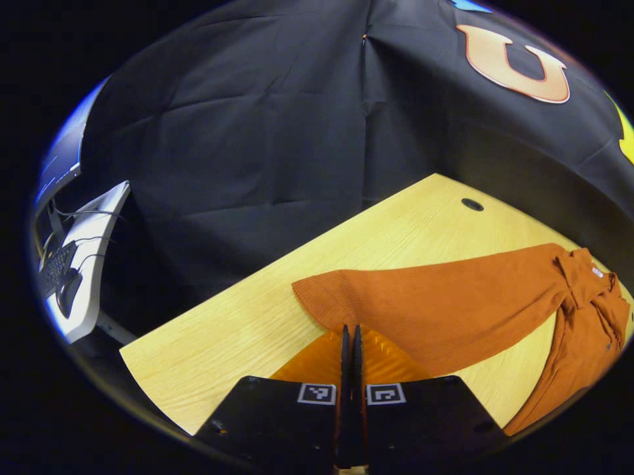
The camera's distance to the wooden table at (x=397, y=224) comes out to 290 mm.
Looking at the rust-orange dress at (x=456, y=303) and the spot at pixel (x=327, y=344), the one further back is the rust-orange dress at (x=456, y=303).
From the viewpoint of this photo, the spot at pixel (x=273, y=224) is 607 mm away.
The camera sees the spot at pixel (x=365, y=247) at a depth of 252 mm.
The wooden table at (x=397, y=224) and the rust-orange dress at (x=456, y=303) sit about 159 mm from each other.
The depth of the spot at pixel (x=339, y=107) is 445 mm.
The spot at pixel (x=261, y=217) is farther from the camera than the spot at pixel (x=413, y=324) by 430 mm.
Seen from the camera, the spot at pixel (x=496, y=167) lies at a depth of 336 mm.
